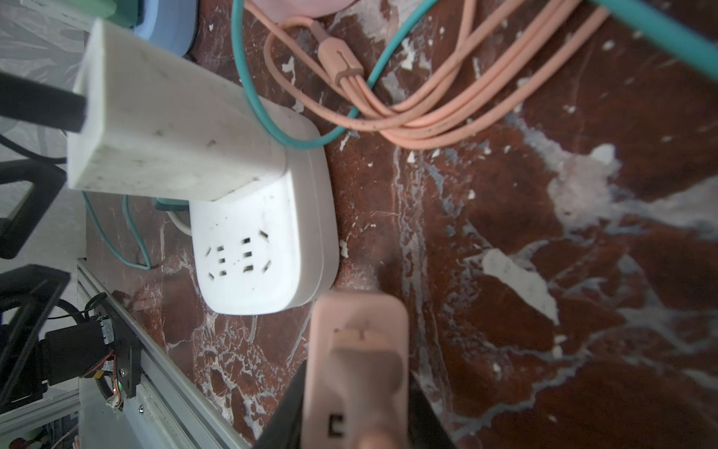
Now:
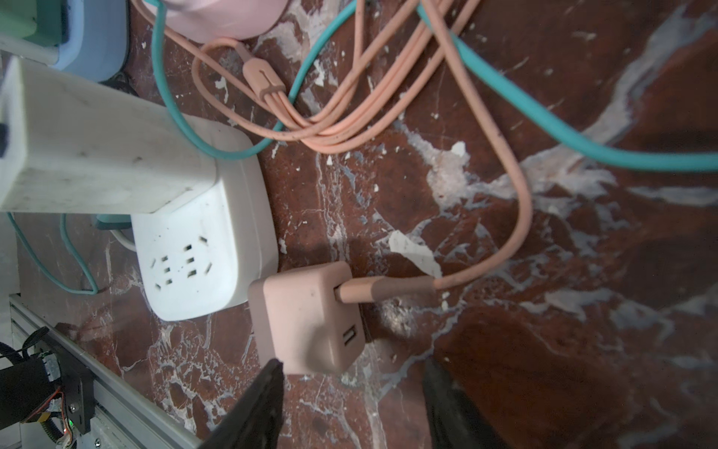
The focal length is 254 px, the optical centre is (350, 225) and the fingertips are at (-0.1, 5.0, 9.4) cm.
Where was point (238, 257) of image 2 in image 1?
[301, 259]
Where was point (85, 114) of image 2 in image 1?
[163, 88]
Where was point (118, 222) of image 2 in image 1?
[175, 204]
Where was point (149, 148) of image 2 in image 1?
[223, 131]
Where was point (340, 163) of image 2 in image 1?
[425, 161]
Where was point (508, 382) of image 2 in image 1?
out of view
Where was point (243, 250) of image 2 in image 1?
[306, 252]
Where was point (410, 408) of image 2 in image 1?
out of view
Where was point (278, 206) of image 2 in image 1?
[342, 204]
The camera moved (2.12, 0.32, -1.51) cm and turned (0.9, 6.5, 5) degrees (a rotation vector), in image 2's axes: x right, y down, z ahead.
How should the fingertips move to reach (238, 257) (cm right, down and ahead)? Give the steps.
In image 1: (301, 259)
Lens distortion: small
Without the rotation = (301, 259) rotated by (-0.9, -6.5, -5) degrees = (274, 270)
Parallax in x = 274 - 238 = 36 px
Pixels from centre = 274 - 350 = -76 px
Depth = (focal length * move right - pixels from centre * move ahead) / parallax = (254 * 2.12 - (-76) * (-1.51)) / 36 = (538.48 - 114.76) / 36 = 423.72 / 36 = 11.8 cm
Right of the camera = (x - centre x) * depth / focal length = (238 - 350) * 11.8 / 254 = -5.2 cm
Down from the camera = (y - centre y) * depth / focal length = (257 - 225) * 11.8 / 254 = 1.5 cm
Offset = (right, down, depth) - fingertips = (-5.2, 1.5, 11.8) - (-0.1, 5.0, 9.4) = (-5.1, -3.5, 2.4) cm
Would the fingertips close on that exact spot? no
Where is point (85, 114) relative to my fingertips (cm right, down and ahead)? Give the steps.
In image 1: (163, 88)
Lens distortion: small
Without the rotation = (163, 88) rotated by (-0.9, -6.5, -5) degrees = (104, 99)
Parallax in x = 104 - 85 = 19 px
Pixels from centre = 104 - 350 = -246 px
Depth = (focal length * move right - pixels from centre * move ahead) / parallax = (254 * 2.12 - (-246) * (-1.51)) / 19 = (538.48 - 371.46) / 19 = 167.02 / 19 = 8.8 cm
Right of the camera: about -9.2 cm
Down from the camera: about -3.6 cm
Offset = (right, down, depth) - fingertips = (-9.2, -3.6, 8.8) - (-0.1, 5.0, 9.4) = (-9.1, -8.6, -0.6) cm
Would the fingertips close on that exact spot? no
